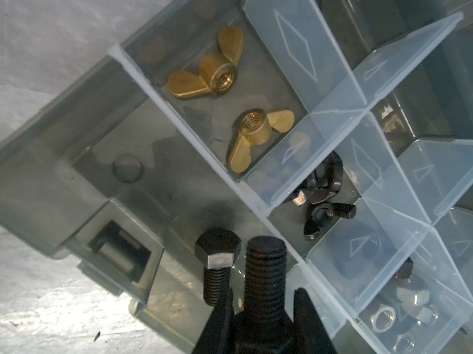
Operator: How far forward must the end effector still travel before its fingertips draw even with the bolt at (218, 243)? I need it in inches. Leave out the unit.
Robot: 1.5
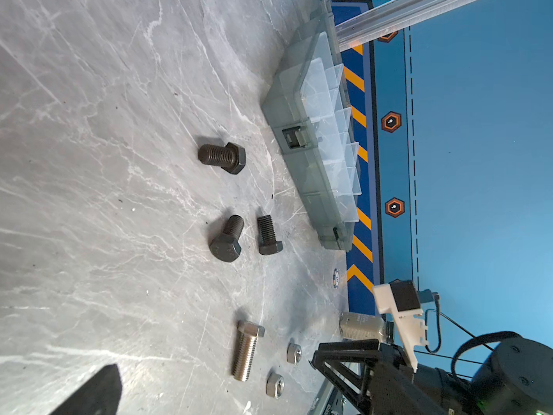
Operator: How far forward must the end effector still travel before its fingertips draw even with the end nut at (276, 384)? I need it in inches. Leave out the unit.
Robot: 5.4
